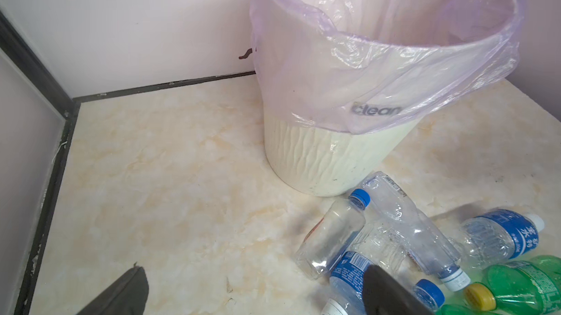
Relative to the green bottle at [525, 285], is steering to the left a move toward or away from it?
Away from
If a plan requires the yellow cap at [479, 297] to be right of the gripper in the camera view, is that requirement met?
Yes
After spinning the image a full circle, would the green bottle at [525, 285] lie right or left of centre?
Right
